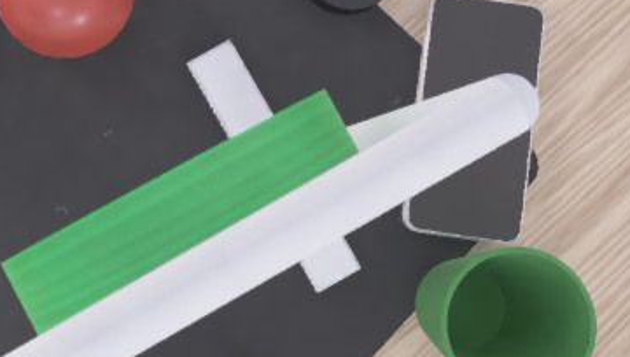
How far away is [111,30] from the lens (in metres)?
0.528

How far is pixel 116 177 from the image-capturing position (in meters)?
0.576

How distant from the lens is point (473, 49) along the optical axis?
1.999ft

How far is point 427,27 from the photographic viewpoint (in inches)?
23.86

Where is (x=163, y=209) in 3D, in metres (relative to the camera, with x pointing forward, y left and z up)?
(0.220, 0.035, -0.007)

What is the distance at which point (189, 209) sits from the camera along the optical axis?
221 millimetres

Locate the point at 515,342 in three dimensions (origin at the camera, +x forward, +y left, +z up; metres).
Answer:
(0.590, -0.114, -0.094)

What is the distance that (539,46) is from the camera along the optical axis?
0.617 metres

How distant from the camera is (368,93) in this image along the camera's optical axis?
60.5 centimetres

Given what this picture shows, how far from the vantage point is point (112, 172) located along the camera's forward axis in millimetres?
576

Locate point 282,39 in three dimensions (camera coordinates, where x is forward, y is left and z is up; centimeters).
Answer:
(59.7, 2.0, 8.7)

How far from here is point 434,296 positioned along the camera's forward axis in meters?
0.547
